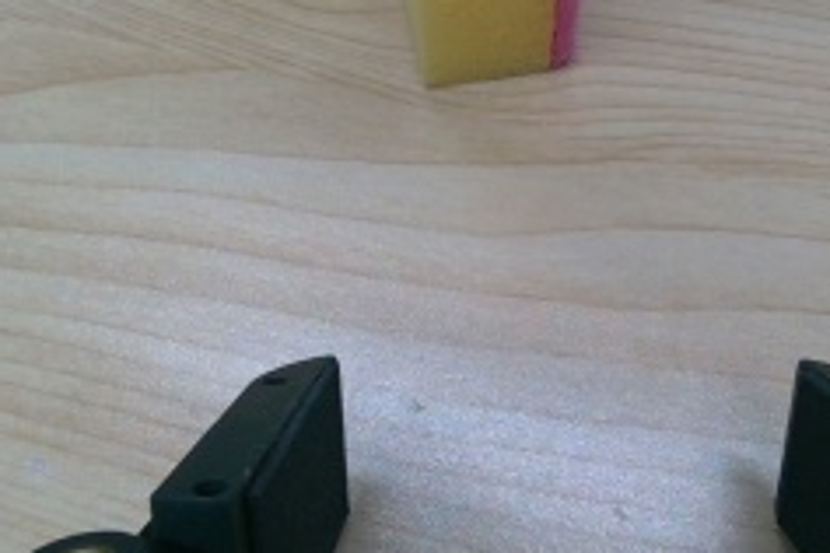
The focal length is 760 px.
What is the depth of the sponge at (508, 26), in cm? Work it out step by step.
Real size ≈ 3.0 cm
Edge pixels: (411, 26), (572, 26)
Apparent size = 572 − 411 = 161 px
Depth = focal length × real size ÷ apparent size = 760 × 3.0 ÷ 161 = 14.2 cm
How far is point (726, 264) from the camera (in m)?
0.129
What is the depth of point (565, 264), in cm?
12.8
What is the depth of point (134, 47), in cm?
15.4
